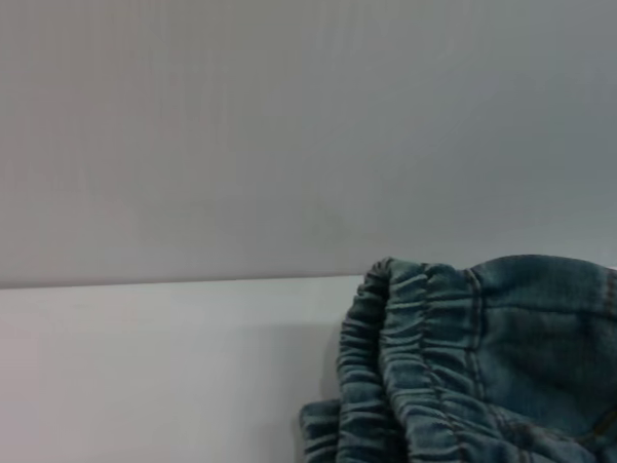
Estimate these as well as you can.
**Question:** From where this photo was taken, how far away is the point at (x=476, y=47) in centimetres? Just the number.
**Answer:** 26.1

**Question:** How far off is the point at (x=105, y=98) from whoever took this picture in centimetres? Just the number.
**Answer:** 24.6

**Question:** Say how far the point at (x=77, y=70) is from the point at (x=105, y=98). [centimetres] Just the number.
**Answer:** 1.5

**Question:** What depth does the camera see the point at (x=77, y=70) at in centimetres? Just the number.
**Answer:** 23.7

**Question:** Determine whether the point at (x=375, y=103) is positioned at a distance of less than 10 cm from the camera. Answer yes or no.
**Answer:** No.

**Question:** Estimate depth: the point at (x=408, y=157). [centimetres] Just the number.
**Answer:** 29.2

**Question:** How far does the camera sit from the point at (x=317, y=390) in centimetres? Just the number.
**Answer:** 27.2

